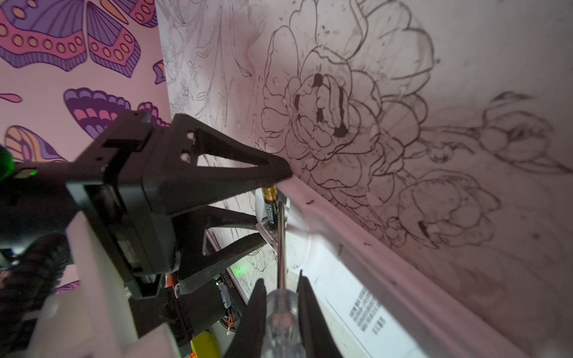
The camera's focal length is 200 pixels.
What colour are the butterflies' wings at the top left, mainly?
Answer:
The butterflies' wings are mainly purple and pink.
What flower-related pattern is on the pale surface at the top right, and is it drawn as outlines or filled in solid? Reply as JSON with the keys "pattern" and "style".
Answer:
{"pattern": "flowers", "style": "outlines"}
Where along the depth axis is the spot at (338, 279), counting from the camera? Measure in cm. Tell me briefly.
Answer:
About 12.2 cm.
From where this photo was taken, how far away is the surface at (89, 342)? Measure in cm. Tell me briefly.
Answer:
6.4 cm from the camera.
Which is farther away in this picture, the surface at (305, 157) or the surface at (84, 141)? Tell me briefly.
Answer:
That would be the surface at (84, 141).
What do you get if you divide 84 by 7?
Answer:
Dividing 84 by 7 gives 12.
Give the 3D distance separating the surface at (89, 342) and the spot at (338, 279). Measure in cm. Tell me briefly.
Answer:
11.2 cm
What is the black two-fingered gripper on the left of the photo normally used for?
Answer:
It is normally used for grasping and holding objects.
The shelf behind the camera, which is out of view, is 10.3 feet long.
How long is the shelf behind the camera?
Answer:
10.3 feet
